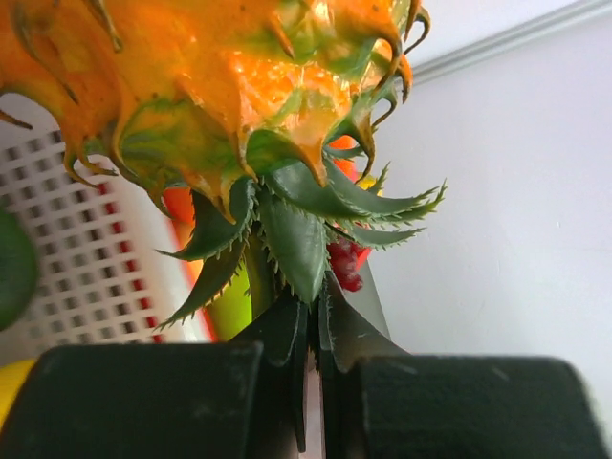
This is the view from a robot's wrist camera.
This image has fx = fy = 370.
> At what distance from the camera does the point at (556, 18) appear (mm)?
660 mm
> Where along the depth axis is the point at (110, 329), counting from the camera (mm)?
196 mm
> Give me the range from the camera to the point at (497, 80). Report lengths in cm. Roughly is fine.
73 cm
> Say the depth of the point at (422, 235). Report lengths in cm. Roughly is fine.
85 cm
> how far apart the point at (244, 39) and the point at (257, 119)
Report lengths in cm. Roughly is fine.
2 cm
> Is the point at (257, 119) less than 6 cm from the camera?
no
